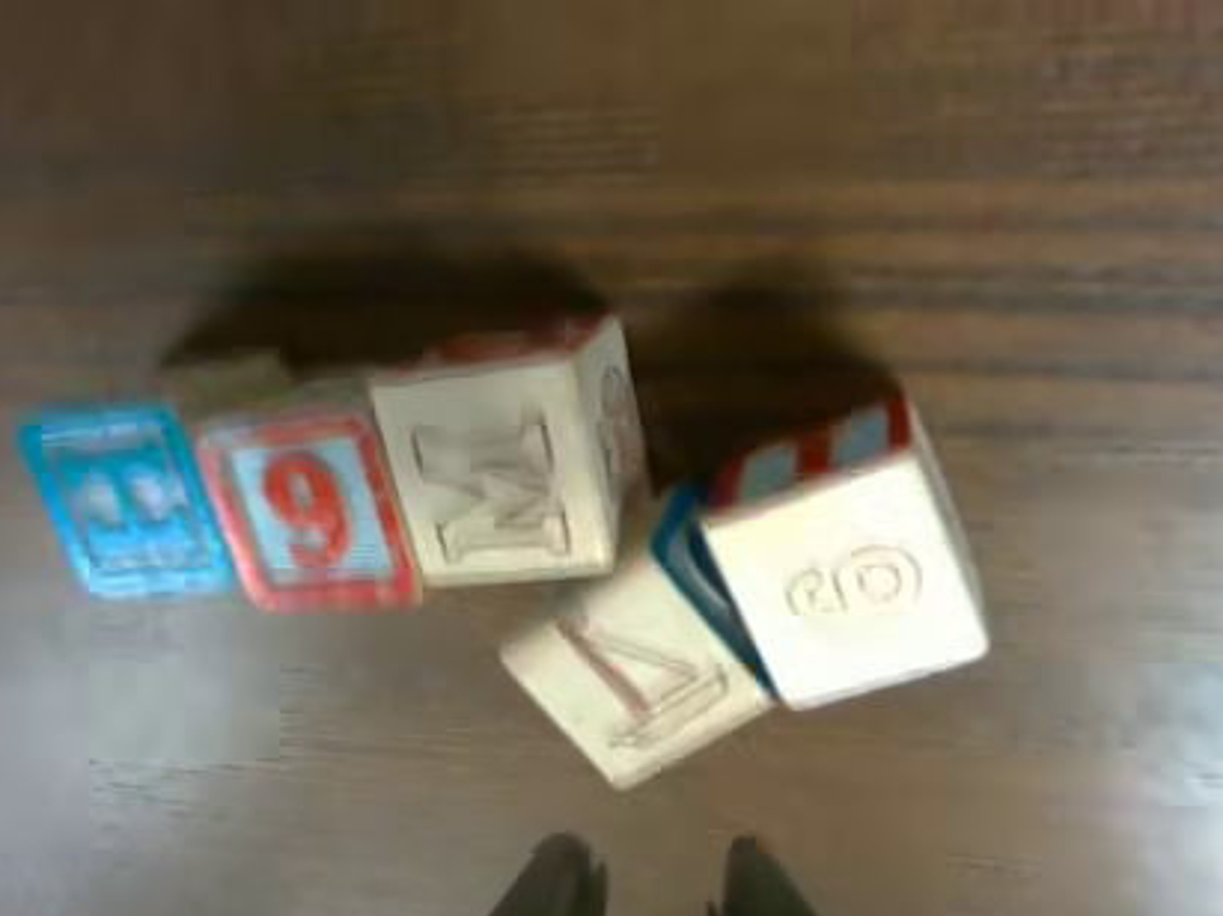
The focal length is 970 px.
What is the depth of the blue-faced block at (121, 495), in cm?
14.9
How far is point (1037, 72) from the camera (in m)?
0.13
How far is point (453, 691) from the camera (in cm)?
18.7
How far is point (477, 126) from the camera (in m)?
0.14
